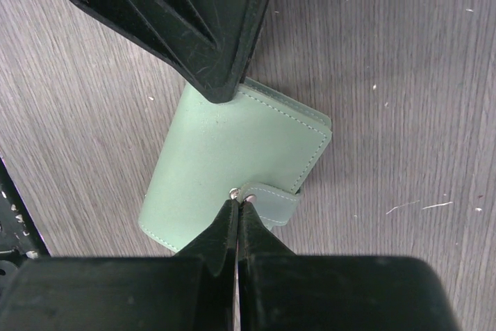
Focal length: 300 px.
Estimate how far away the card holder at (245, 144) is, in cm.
15.5
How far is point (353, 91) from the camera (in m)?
0.157
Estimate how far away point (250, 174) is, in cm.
15.1
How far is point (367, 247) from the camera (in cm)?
19.8
